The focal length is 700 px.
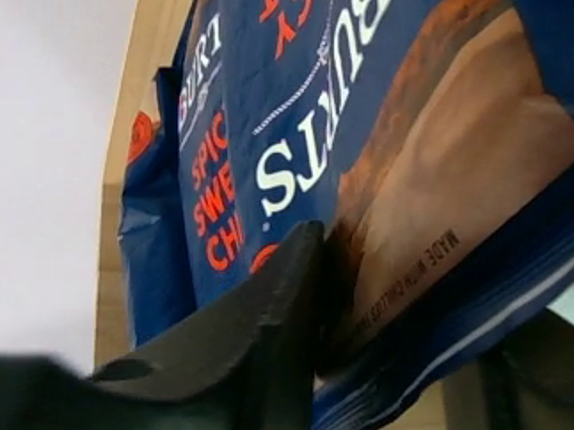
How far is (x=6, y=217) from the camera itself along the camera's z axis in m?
0.628

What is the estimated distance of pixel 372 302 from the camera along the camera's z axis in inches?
4.48

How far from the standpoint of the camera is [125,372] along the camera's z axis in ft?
0.253

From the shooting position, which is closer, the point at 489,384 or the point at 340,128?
the point at 489,384

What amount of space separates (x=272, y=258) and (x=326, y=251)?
0.053 feet

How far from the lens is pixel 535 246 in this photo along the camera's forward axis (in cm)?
8.2

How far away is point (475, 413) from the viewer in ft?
0.275

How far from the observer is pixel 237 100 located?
0.715 feet

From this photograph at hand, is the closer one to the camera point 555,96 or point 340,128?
point 555,96

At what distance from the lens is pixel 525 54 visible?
82 millimetres

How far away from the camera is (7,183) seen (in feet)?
1.938

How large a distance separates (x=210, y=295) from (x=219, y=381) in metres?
0.198

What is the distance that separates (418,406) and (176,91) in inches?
9.94

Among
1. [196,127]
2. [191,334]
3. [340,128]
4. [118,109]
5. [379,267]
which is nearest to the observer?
[191,334]

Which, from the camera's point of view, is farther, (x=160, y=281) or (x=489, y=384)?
(x=160, y=281)

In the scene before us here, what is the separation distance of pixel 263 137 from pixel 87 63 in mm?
337

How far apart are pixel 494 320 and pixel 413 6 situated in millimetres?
51

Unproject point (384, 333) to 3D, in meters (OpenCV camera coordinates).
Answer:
(0.016, 0.018, 0.111)

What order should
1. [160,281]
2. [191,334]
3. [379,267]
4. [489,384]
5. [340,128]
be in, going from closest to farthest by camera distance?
[489,384]
[191,334]
[379,267]
[340,128]
[160,281]

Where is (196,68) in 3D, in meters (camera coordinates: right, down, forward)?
(-0.035, -0.058, 0.277)

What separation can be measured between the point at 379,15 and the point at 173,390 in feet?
0.256

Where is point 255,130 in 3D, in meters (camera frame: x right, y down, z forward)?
(-0.009, -0.024, 0.198)

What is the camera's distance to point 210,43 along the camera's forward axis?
0.831ft
